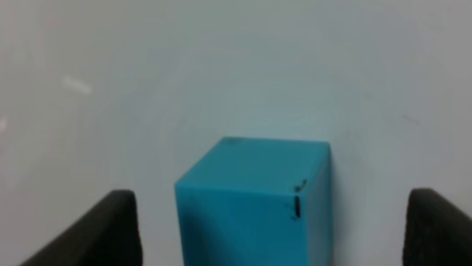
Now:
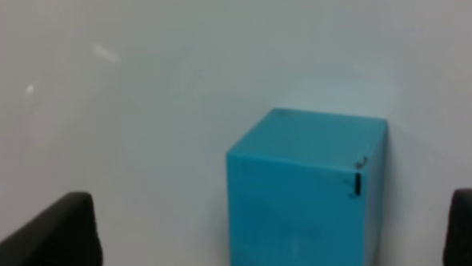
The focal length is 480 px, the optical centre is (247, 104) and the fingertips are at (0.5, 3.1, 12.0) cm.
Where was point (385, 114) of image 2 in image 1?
[327, 137]
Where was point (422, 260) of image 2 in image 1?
out of view
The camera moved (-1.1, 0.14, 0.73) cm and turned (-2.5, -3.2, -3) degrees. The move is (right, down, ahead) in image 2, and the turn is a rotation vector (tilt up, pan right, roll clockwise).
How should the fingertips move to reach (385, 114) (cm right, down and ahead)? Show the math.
In image 1: (327, 137)
Lens distortion: small
Without the rotation = (327, 137) rotated by (2.5, 3.2, 3) degrees = (353, 121)
Disparity in x = 353 - 385 = -32 px
Pixels from centre = 353 - 247 = 106 px
Depth = (focal length × move right - pixels from centre × move ahead) / disparity = (480 × (-1.1) - 106 × 0.73) / (-32) = (-528 - 77.38) / (-32) = -605.38 / (-32) = 18.9 cm
Right of the camera = (x - centre x) × depth / focal length = (385 - 247) × 18.9 / 480 = 5.4 cm
Down from the camera = (y - centre y) × depth / focal length = (114 - 104) × 18.9 / 480 = 0.4 cm
Offset = (right, down, depth) - fingertips = (5.4, 0.4, 18.9) - (0.5, 3.1, 12.0) = (4.9, -2.7, 6.9) cm
Would the fingertips close on that exact spot? no
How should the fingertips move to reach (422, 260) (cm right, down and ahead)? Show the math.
In image 1: out of view, so can't triangulate
Depth by eye ≈ 18.1 cm
Right of the camera = (x - centre x) × depth / focal length = (422 - 247) × 18.1 / 480 = 6.6 cm
Down from the camera = (y - centre y) × depth / focal length = (260 - 104) × 18.1 / 480 = 5.9 cm
Offset = (right, down, depth) - fingertips = (6.6, 5.9, 18.1) - (0.5, 3.1, 12.0) = (6.1, 2.8, 6.1) cm
Would the fingertips close on that exact spot? no
